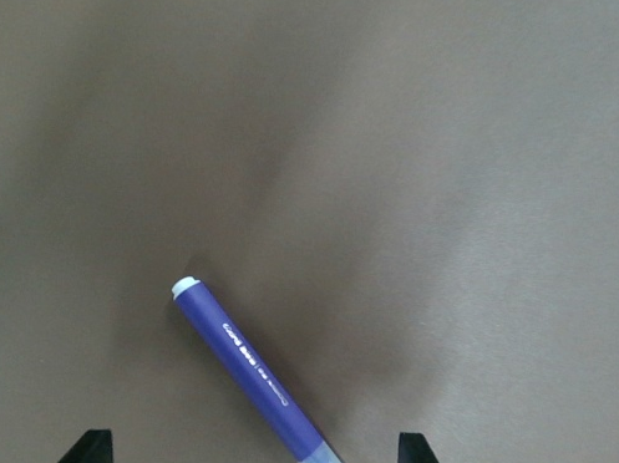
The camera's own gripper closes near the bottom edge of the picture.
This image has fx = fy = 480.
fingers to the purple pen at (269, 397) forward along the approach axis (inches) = 2
